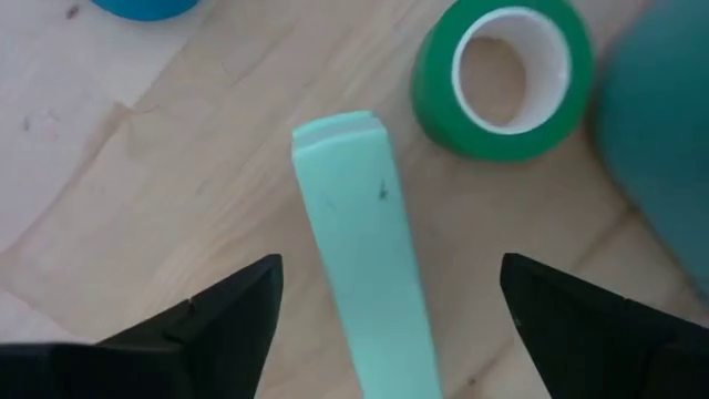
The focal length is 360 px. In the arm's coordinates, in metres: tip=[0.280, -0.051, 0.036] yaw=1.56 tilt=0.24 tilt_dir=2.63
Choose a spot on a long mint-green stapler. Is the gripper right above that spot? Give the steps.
Long mint-green stapler: at (360, 255)
Going straight down, the gripper lands at: (390, 265)
Offset right in the picture ≈ -0.010 m
Offset up in the picture ≈ 0.005 m
Picture right, in the arm's axes = (cos(yaw), sin(yaw)) = (cos(1.56), sin(1.56)) = (0.011, 1.000)
Picture up, in the arm's axes = (-sin(yaw), cos(yaw)) = (-1.000, 0.011)
Move = offset right × picture right + offset up × picture up = -0.010 × (0.011, 1.000) + 0.005 × (-1.000, 0.011) = (-0.005, -0.010) m
Goal = tip + move = (0.280, -0.051) + (-0.005, -0.010) = (0.275, -0.061) m
Length of the move = √((-0.005)² + (-0.010)²) = 0.011 m
Lined up (within 0.02 m)? 0.011 < 0.02, so yes
